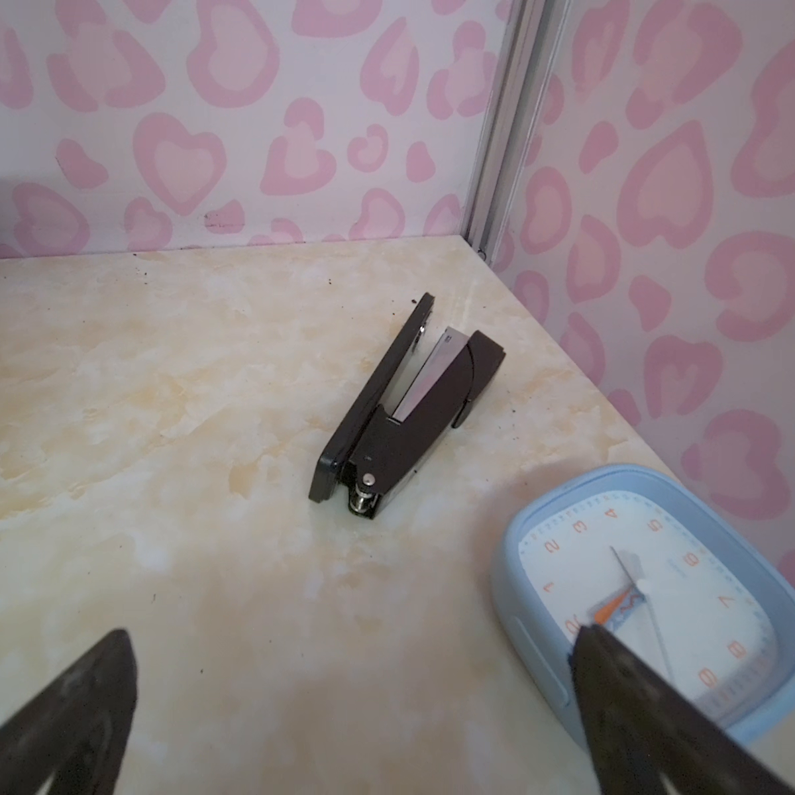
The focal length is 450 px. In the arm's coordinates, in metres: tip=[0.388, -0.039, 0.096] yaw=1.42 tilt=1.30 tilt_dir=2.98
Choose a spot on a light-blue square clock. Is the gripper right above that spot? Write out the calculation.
Light-blue square clock: at (616, 553)
Spot straight below the gripper: (335, 758)
Gap right in the picture ≈ 0.107 m
Gap up in the picture ≈ 0.055 m
Picture right, in the arm's axes = (cos(yaw), sin(yaw)) = (cos(1.42), sin(1.42)) = (0.150, 0.989)
Picture up, in the arm's axes = (-sin(yaw), cos(yaw)) = (-0.989, 0.150)
Move = gap right × picture right + gap up × picture up = 0.107 × (0.150, 0.989) + 0.055 × (-0.989, 0.150) = (-0.038, 0.114) m
Goal = tip + move = (0.388, -0.039) + (-0.038, 0.114) = (0.350, 0.075) m
Distance to move = √((-0.038)² + 0.114²) = 0.120 m
Lined up (within 0.02 m)? 0.120 ≥ 0.02, so no
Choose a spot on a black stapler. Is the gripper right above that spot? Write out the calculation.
Black stapler: at (373, 451)
Spot straight below the gripper: (335, 758)
Gap right in the picture ≈ 0.015 m
Gap up in the picture ≈ 0.108 m
Picture right, in the arm's axes = (cos(yaw), sin(yaw)) = (cos(1.42), sin(1.42)) = (0.150, 0.989)
Picture up, in the arm's axes = (-sin(yaw), cos(yaw)) = (-0.989, 0.150)
Move = gap right × picture right + gap up × picture up = 0.015 × (0.150, 0.989) + 0.108 × (-0.989, 0.150) = (-0.105, 0.031) m
Goal = tip + move = (0.388, -0.039) + (-0.105, 0.031) = (0.283, -0.008) m
Distance to move = √((-0.105)² + 0.031²) = 0.109 m
Lined up (within 0.02 m)? 0.109 ≥ 0.02, so no
